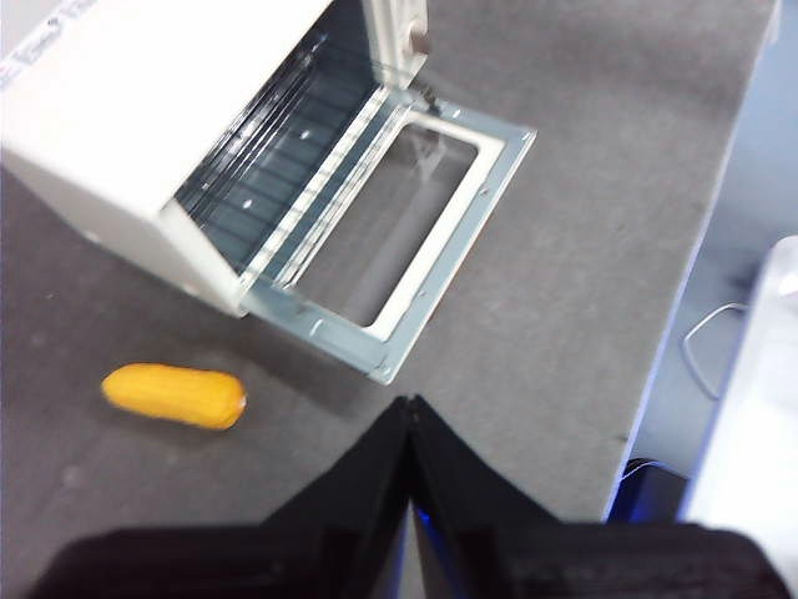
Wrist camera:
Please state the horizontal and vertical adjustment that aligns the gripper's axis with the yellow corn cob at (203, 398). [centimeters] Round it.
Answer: 17 centimeters left / 18 centimeters down
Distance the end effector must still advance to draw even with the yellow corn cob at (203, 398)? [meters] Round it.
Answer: 0.32 meters
